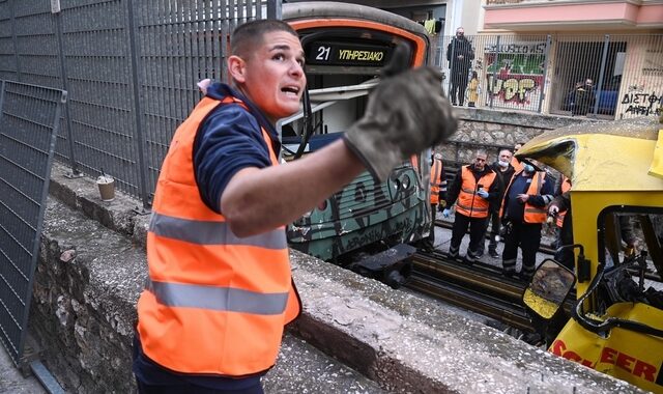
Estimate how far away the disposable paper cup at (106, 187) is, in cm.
394.1
